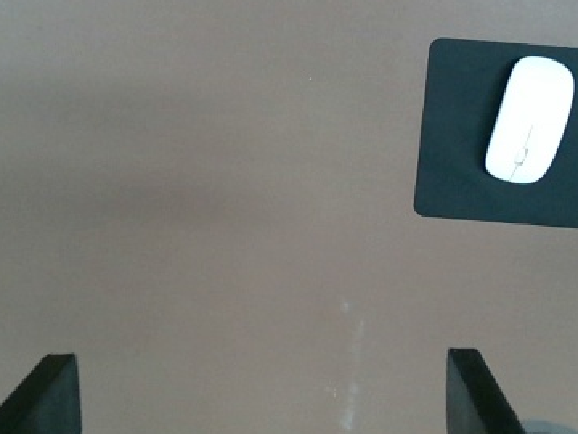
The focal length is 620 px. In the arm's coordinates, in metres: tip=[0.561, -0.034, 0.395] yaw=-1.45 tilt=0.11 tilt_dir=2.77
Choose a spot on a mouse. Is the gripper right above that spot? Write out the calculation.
Mouse: pixel (533, 113)
Spot straight below the gripper: (317, 113)
Error right in the picture ≈ 0.188 m
Error up in the picture ≈ 0.001 m
Picture right, in the arm's axes = (cos(yaw), sin(yaw)) = (cos(-1.45), sin(-1.45)) = (0.121, -0.993)
Picture up, in the arm's axes = (-sin(yaw), cos(yaw)) = (0.993, 0.121)
Move = error right × picture right + error up × picture up = 0.188 × (0.121, -0.993) + 0.001 × (0.993, 0.121) = (0.024, -0.187) m
Target = tip + move = (0.561, -0.034) + (0.024, -0.187) = (0.585, -0.221) m
Distance to move = √(0.024² + (-0.187)²) = 0.189 m
Lined up (within 0.02 m)? 0.189 ≥ 0.02, so no
